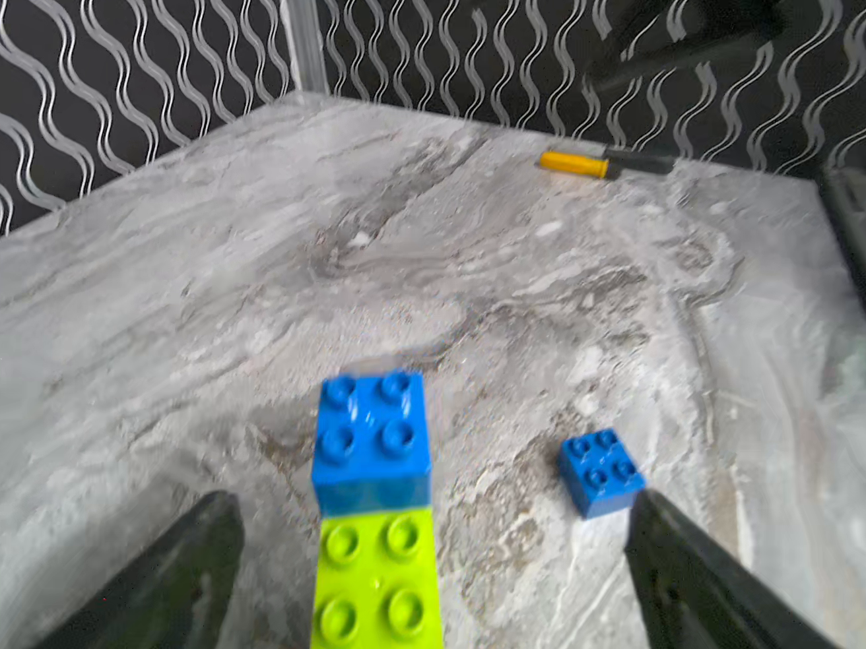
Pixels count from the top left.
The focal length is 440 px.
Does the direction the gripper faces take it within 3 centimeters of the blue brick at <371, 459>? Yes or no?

yes

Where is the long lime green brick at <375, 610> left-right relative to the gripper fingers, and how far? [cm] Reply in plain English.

From here, 1.4 centimeters to the left.

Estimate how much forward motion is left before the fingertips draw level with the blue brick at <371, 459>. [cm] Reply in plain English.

Approx. 1.7 centimeters.

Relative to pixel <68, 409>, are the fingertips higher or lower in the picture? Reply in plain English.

In the picture, the fingertips appear lower than pixel <68, 409>.

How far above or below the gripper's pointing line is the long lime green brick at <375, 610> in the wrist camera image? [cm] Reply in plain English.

Move 2.4 centimeters down.

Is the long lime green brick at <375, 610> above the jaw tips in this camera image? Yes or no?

No.

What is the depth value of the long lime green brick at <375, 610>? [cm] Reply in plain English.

That's 10.1 centimeters.

